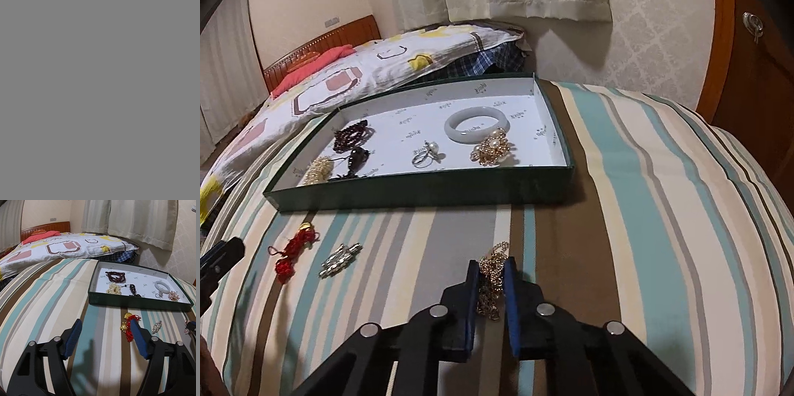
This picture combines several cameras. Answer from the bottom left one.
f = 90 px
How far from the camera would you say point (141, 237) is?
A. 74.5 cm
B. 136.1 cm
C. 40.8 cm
A
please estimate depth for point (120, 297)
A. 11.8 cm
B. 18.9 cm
B
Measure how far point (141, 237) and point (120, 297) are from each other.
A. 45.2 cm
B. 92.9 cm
B
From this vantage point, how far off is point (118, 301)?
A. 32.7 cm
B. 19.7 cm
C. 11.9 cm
B
